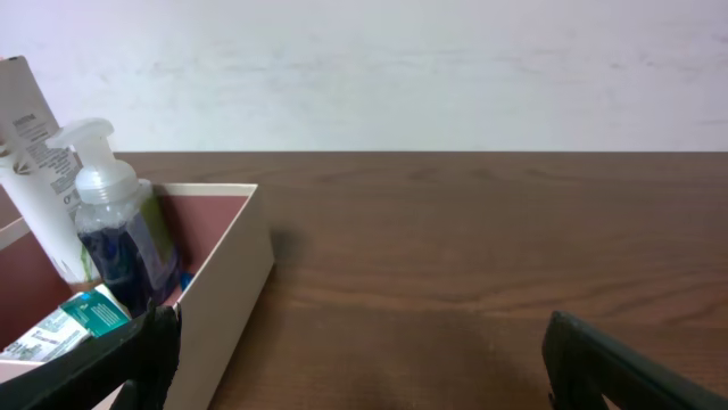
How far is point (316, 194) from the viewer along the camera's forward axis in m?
0.502

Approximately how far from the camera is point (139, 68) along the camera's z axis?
597 mm

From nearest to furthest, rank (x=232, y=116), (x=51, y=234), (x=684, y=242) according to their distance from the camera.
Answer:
(x=51, y=234)
(x=684, y=242)
(x=232, y=116)

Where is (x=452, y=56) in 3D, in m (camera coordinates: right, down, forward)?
(0.131, -0.211, 0.528)

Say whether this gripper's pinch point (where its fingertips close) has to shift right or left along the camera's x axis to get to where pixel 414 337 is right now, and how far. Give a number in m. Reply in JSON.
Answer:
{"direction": "right", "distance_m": 0.043}

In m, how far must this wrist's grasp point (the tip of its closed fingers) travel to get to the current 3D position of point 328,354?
0.209

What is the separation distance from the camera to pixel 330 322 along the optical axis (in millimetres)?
312

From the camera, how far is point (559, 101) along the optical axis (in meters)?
0.542

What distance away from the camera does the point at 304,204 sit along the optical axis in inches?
18.98

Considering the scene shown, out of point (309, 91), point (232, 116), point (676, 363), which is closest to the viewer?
point (676, 363)

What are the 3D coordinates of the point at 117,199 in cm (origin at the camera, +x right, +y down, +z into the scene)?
(-19.2, -0.3, 29.0)

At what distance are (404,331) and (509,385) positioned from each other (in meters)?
0.084

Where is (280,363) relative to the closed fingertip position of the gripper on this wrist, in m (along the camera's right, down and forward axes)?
(-0.061, 0.087, 0.186)

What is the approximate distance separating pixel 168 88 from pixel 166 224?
341 millimetres

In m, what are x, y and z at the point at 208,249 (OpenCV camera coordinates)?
(-0.158, 0.048, 0.383)

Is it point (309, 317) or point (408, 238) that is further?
point (408, 238)

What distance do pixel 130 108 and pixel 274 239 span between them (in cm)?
42.6

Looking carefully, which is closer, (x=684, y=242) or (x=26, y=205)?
(x=26, y=205)

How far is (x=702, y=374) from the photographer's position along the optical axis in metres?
0.256

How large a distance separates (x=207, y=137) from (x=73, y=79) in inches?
9.50

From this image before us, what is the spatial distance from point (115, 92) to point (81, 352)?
701 mm

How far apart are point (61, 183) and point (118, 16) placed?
0.403 metres

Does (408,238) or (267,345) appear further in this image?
(408,238)

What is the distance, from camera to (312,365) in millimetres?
278

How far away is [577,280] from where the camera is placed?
0.339 meters

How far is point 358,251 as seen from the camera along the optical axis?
39.2 cm

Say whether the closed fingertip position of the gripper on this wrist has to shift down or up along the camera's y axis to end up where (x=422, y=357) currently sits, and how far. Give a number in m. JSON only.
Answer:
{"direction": "down", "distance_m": 0.082}
